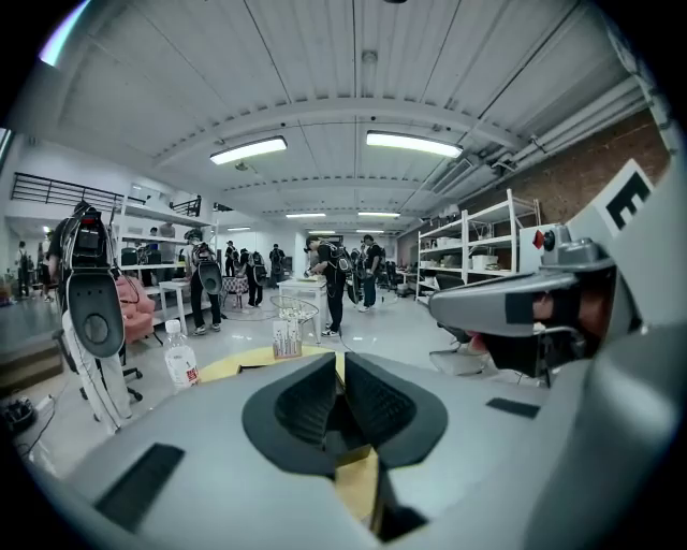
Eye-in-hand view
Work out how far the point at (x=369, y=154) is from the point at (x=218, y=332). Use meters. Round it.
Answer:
Approximately 3.69 m.
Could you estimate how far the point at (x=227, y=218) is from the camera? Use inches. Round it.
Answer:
Approximately 180 in.
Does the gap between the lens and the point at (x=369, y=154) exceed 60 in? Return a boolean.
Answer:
True
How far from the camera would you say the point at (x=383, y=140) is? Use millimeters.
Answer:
Approximately 1509 mm.
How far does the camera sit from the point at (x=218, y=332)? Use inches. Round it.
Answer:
Approximately 79 in.
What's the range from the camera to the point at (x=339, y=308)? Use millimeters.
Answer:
Approximately 2281 mm.
